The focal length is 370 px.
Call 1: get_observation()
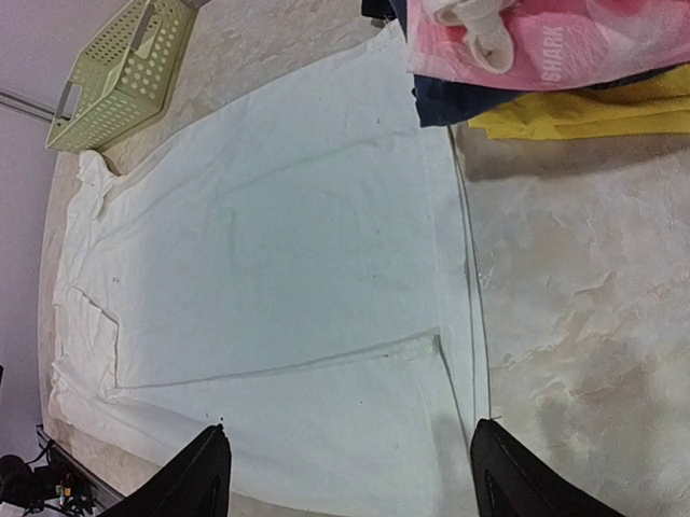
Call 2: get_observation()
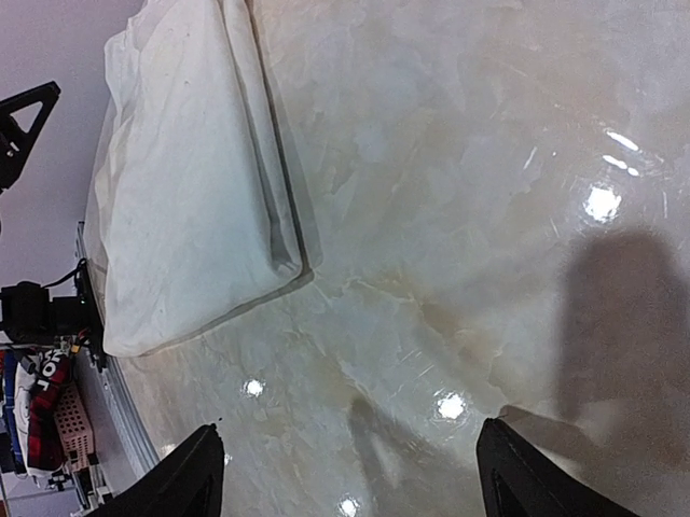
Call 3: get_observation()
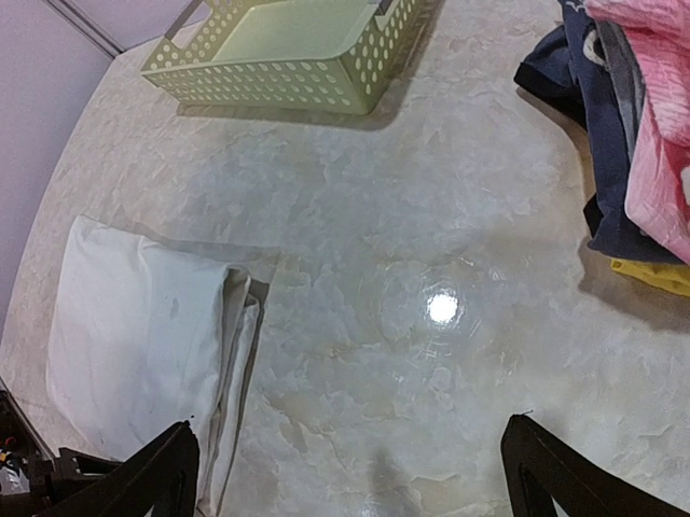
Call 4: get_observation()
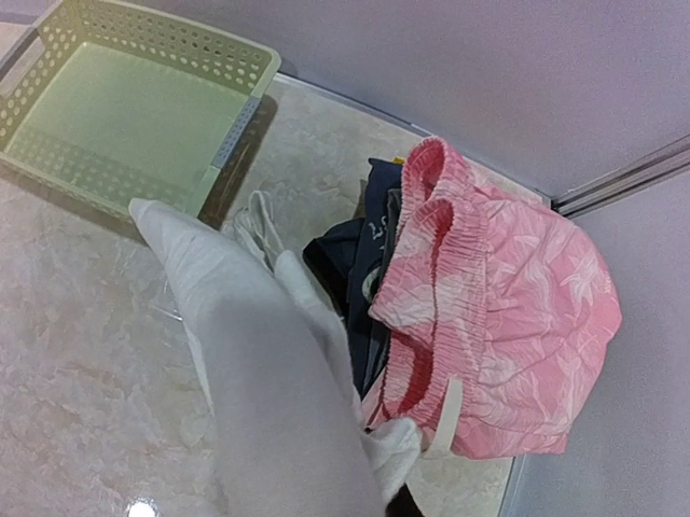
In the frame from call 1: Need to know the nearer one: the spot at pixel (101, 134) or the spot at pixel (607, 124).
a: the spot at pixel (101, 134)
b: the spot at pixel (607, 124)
b
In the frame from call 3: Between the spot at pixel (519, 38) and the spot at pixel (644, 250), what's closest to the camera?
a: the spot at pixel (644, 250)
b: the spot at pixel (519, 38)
a
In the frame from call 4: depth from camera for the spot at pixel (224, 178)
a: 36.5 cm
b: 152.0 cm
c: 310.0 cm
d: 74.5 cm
a
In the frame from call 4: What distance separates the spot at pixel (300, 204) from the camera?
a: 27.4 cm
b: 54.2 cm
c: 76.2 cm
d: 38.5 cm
d
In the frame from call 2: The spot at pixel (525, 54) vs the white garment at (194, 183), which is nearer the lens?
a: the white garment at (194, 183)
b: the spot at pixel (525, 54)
b
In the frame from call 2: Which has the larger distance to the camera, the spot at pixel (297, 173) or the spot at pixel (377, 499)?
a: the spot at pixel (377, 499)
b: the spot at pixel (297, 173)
b
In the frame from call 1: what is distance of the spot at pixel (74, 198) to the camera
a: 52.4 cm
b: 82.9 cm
a
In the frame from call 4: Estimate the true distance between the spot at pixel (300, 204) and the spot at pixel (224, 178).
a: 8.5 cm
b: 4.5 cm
a
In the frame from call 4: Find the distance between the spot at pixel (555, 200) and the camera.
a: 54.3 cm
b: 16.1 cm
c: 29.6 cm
a
